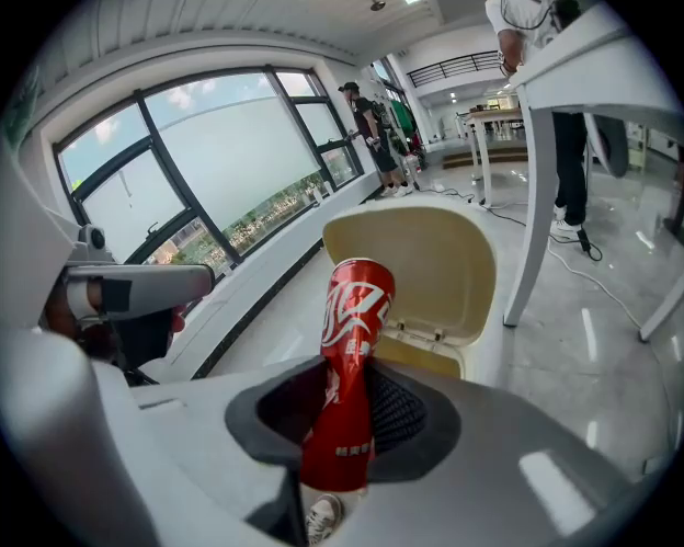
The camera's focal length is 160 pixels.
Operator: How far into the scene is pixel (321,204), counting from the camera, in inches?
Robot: Roughly 75.8 inches from the viewpoint.
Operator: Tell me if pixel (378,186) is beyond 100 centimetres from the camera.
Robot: Yes.
